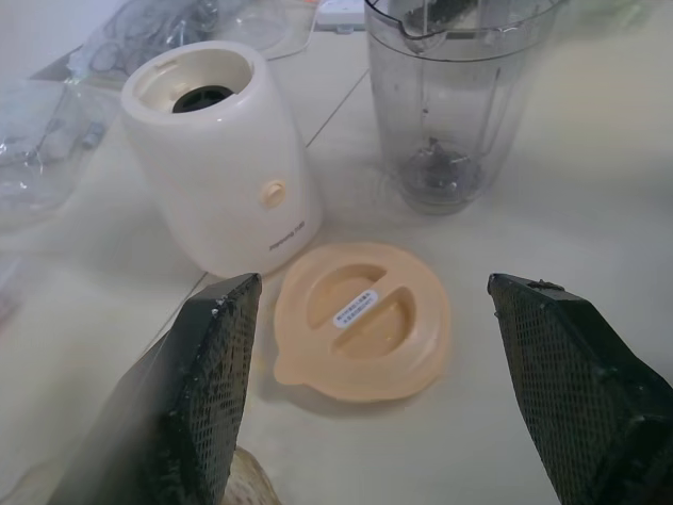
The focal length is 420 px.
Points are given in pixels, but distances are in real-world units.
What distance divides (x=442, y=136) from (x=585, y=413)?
0.26 metres

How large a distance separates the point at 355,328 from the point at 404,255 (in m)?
0.08

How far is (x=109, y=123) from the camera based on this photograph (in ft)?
1.65

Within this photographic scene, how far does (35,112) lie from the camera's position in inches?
17.98

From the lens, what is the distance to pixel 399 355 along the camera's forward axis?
0.26 m

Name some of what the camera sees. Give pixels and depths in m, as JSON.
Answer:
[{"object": "small white sticker", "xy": [357, 311], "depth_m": 0.272}]

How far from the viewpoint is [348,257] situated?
0.32 meters

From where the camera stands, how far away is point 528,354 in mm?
82

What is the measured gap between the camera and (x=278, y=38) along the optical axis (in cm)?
59.3

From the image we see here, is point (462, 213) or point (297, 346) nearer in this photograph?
point (297, 346)

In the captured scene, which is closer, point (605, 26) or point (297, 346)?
point (297, 346)

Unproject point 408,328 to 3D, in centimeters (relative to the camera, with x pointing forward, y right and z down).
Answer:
(27.4, 4.6, 4.9)

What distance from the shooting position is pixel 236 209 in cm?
29.8

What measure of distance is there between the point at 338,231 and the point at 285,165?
0.08 m

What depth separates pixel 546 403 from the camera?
75 millimetres

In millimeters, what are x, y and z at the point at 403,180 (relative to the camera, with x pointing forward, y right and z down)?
(363, 56, -62)

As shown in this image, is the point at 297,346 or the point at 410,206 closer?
the point at 297,346

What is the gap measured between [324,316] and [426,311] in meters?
0.07
